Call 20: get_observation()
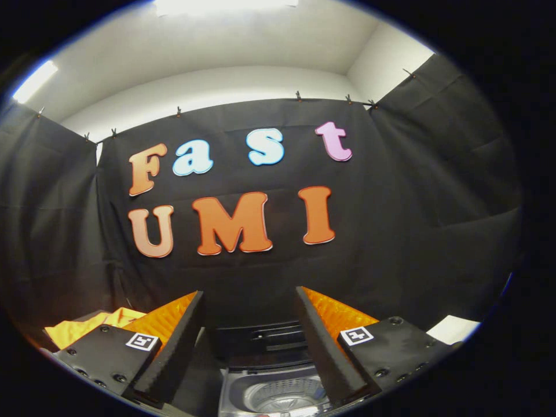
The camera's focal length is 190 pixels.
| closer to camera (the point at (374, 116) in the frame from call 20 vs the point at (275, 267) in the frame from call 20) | the point at (275, 267) in the frame from call 20 |
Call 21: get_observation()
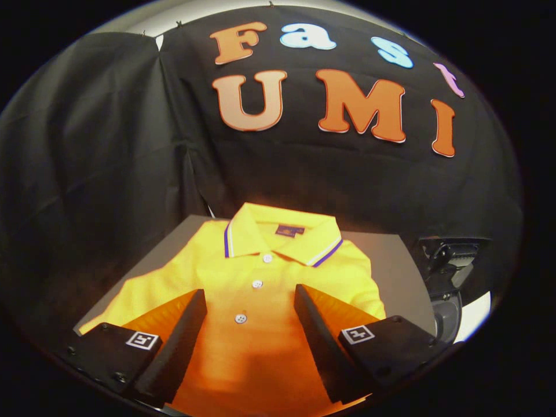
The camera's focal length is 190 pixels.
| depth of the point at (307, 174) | 78.3 cm |
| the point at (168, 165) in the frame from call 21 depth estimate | 72.6 cm |
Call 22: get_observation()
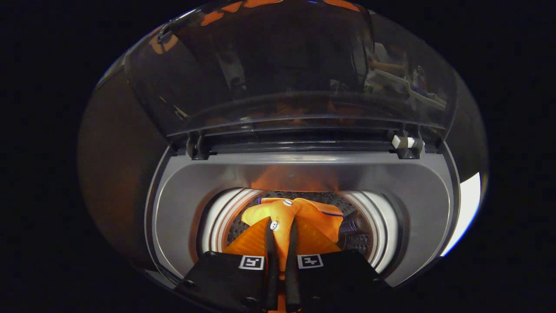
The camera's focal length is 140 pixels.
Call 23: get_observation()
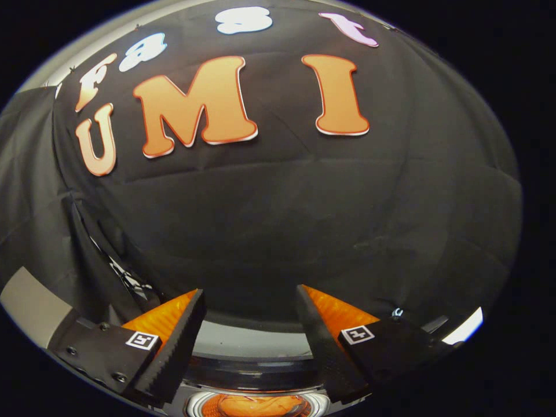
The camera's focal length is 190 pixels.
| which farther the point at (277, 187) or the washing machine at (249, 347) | the washing machine at (249, 347) |
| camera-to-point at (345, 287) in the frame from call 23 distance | 74.2 cm |
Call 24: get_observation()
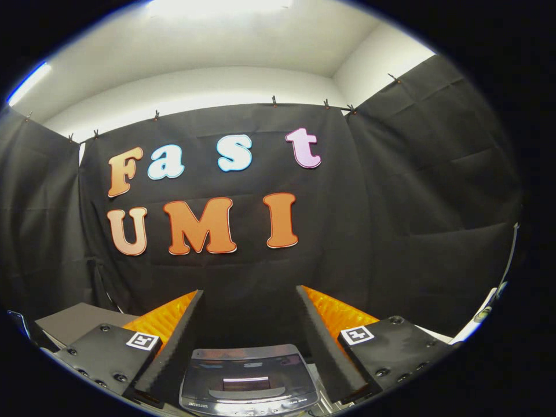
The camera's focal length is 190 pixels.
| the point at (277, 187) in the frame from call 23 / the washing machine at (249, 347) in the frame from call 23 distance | 115.1 cm |
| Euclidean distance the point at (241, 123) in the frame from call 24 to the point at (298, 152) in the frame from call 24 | 41.3 cm |
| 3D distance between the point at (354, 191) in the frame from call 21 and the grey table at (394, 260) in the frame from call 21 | 56.6 cm |
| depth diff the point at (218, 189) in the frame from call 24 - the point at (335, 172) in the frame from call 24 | -16.7 cm |
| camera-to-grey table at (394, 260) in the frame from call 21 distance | 26.2 cm |
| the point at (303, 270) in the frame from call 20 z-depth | 92.1 cm |
